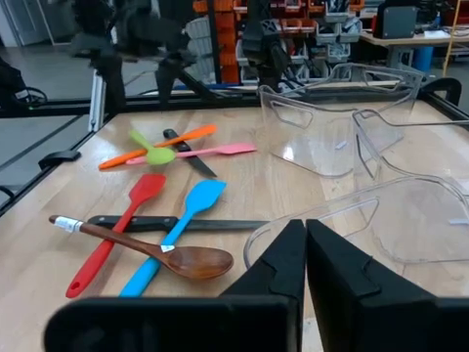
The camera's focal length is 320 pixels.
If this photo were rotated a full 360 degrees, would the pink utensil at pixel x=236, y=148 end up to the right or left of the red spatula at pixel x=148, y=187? Right.
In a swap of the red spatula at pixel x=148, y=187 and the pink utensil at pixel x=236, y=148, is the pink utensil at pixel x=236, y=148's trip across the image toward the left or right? Left.
